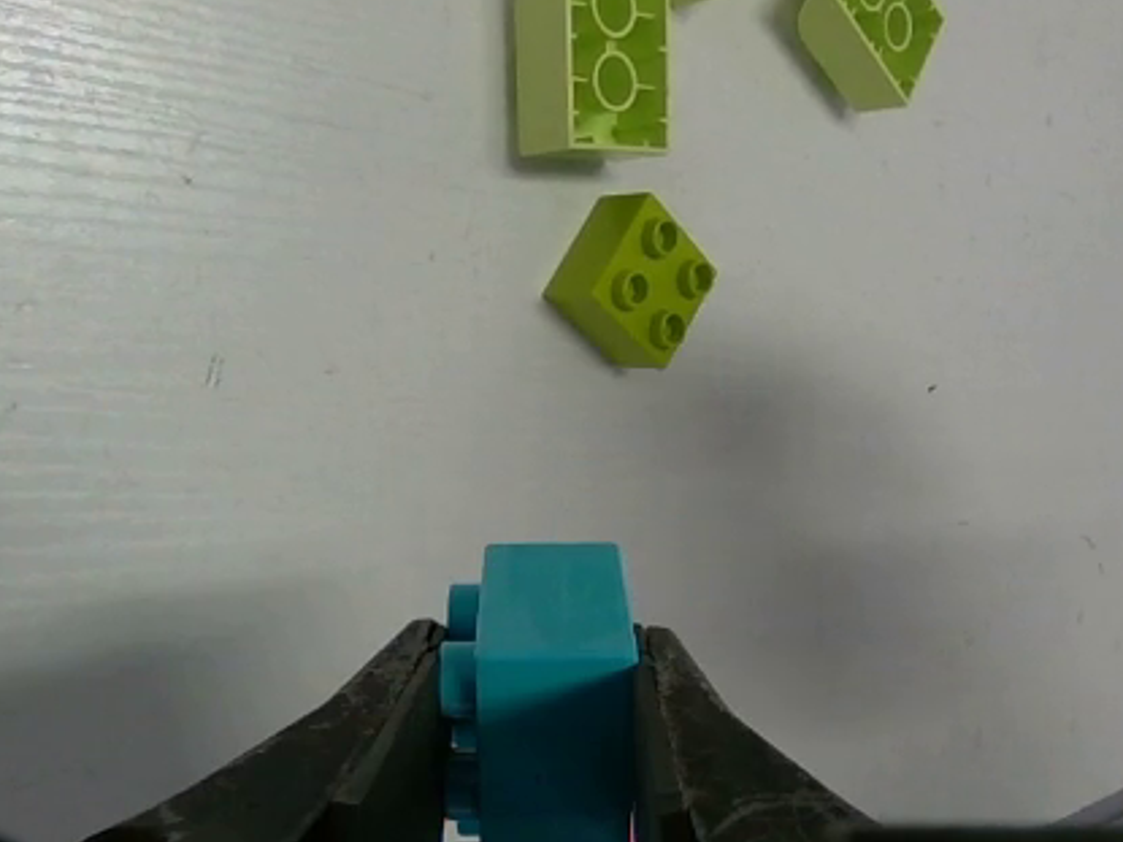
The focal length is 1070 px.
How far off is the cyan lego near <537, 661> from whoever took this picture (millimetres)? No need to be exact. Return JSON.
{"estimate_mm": 124}

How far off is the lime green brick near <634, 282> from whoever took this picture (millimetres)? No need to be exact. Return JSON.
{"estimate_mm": 260}

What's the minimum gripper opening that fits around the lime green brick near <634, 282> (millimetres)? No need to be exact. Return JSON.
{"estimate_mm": 36}

